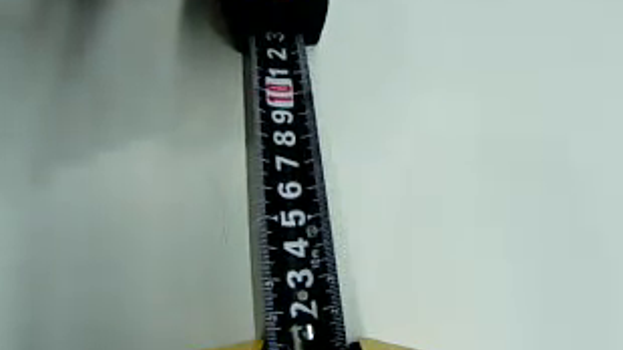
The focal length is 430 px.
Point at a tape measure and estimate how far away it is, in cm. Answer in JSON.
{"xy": [296, 276], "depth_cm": 12.5}
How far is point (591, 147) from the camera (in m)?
0.157
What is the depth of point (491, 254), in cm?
13.8
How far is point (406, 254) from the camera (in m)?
0.140
